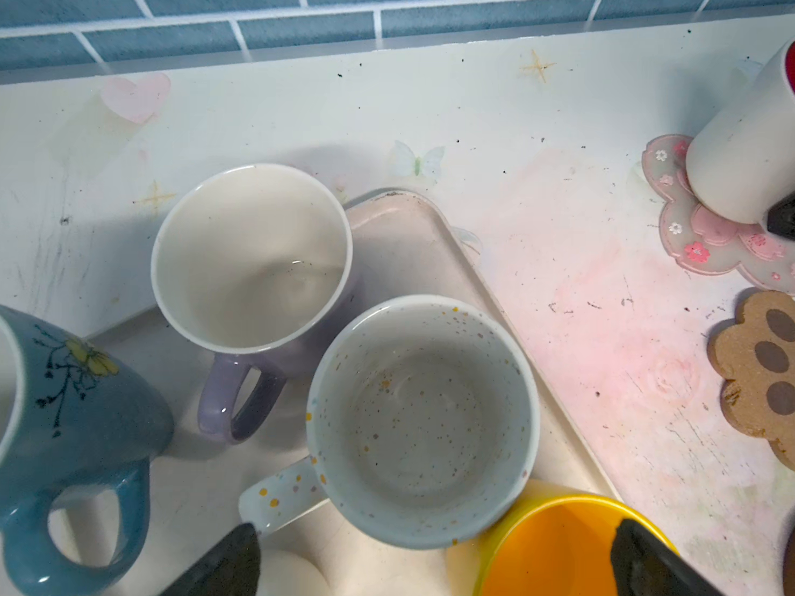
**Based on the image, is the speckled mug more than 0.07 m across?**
yep

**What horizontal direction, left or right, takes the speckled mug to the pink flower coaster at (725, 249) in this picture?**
right

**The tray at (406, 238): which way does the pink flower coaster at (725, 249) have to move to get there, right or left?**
left

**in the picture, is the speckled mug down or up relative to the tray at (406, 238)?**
down

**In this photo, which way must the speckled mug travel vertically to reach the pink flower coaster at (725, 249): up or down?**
up

